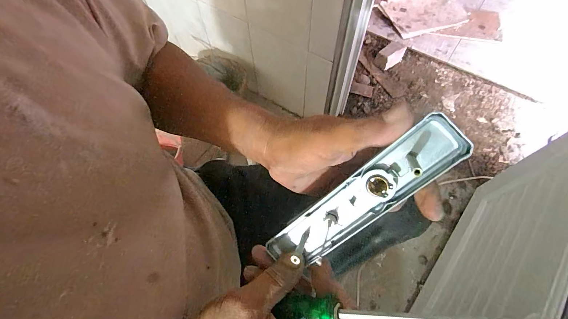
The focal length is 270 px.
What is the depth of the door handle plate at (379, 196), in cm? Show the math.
Edges: (270, 257), (458, 128)
Real size ≈ 18.3 cm
Size in the image = sqrt((458 - 270)^2 + (257 - 128)^2) = 228 px
Depth = focal length * real size / size in the image = 270 * 18.3 / 228 = 21.7 cm
